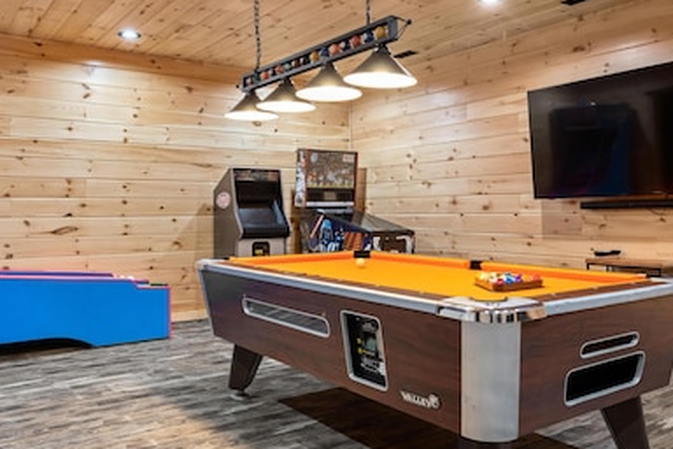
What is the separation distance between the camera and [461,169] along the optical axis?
5.63 metres

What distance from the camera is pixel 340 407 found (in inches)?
131

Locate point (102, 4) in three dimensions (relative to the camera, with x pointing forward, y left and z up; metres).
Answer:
(4.43, 1.66, 1.56)

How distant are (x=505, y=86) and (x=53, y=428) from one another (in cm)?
416

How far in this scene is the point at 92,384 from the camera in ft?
12.8

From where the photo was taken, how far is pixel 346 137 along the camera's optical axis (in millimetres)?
7105

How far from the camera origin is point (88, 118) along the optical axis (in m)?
5.65

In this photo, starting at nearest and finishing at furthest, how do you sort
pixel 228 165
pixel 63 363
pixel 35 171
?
pixel 63 363 → pixel 35 171 → pixel 228 165

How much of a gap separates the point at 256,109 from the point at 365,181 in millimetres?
3475

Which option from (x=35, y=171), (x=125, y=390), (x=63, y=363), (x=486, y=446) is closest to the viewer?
(x=486, y=446)

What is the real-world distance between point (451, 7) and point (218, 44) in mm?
2136

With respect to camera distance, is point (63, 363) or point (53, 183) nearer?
point (63, 363)

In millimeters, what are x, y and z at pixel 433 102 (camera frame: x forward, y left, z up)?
(5964, -955, 1191)

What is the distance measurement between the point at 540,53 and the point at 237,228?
3072 millimetres

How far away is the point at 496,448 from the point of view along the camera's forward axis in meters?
1.96

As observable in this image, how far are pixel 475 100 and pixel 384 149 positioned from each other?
4.51 feet

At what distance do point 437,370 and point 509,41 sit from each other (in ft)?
13.0

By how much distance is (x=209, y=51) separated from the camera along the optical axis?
5.75m

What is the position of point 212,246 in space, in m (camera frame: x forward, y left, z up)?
(6.29, 1.24, -0.22)

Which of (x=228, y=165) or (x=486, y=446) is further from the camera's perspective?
(x=228, y=165)

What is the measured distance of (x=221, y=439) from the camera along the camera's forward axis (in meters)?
2.92

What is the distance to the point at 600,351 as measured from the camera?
7.00 ft

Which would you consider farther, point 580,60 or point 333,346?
point 580,60
